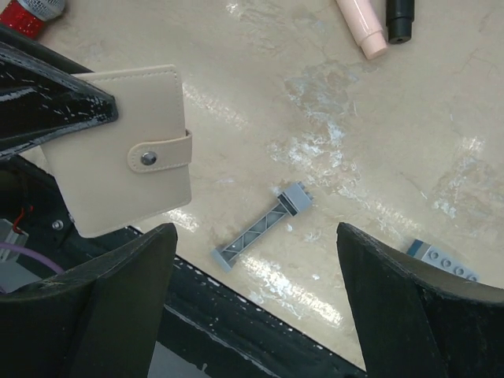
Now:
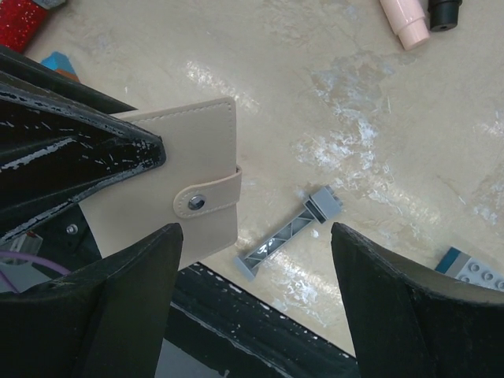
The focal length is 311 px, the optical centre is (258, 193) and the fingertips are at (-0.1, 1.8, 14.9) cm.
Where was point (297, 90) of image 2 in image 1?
[271, 95]
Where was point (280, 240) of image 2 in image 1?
[255, 233]
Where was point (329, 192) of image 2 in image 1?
[300, 187]
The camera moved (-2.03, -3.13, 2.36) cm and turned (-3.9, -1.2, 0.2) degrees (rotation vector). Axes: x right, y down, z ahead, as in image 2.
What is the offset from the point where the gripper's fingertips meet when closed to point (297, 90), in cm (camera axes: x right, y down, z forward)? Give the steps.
Same point in image 1: (271, 95)
Lens distortion: small
With the camera's turn undone = (271, 95) rotated by (3.9, 1.2, -0.2) degrees = (278, 71)
Parallax in x = 278 − 297 = -19 px
Pixels from centre = 278 − 258 = 20 px
Depth = (focal length × move right − pixels from centre × move ahead) / parallax = (311 × (-2.03) − 20 × 2.36) / (-19) = (-631.33 − 47.2) / (-19) = -678.53 / (-19) = 35.7 cm
Right of the camera = (x − centre x) × depth / focal length = (297 − 258) × 35.7 / 311 = 4.5 cm
Down from the camera = (y − centre y) × depth / focal length = (90 − 193) × 35.7 / 311 = -11.8 cm
Offset = (right, down, depth) − fingertips = (4.5, -11.8, 35.7) − (-0.1, 1.8, 14.9) = (4.6, -13.6, 20.8) cm
Between the fingers? no
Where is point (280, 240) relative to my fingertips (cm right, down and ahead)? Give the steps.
Same point in image 1: (255, 233)
Lens distortion: small
With the camera's turn undone = (255, 233) rotated by (3.9, 1.2, -0.2) degrees = (262, 212)
Parallax in y = 212 − 240 = -28 px
Pixels from centre = 212 − 193 = 19 px
Depth = (focal length × move down − pixels from centre × move ahead) / parallax = (311 × (-3.13) − 19 × 2.36) / (-28) = (-973.43 − 44.84) / (-28) = -1018.27 / (-28) = 36.4 cm
Right of the camera = (x − centre x) × depth / focal length = (280 − 258) × 36.4 / 311 = 2.6 cm
Down from the camera = (y − centre y) × depth / focal length = (240 − 193) × 36.4 / 311 = 5.5 cm
Offset = (right, down, depth) − fingertips = (2.6, 5.5, 36.4) − (-0.1, 1.8, 14.9) = (2.7, 3.7, 21.5) cm
Between the fingers? no
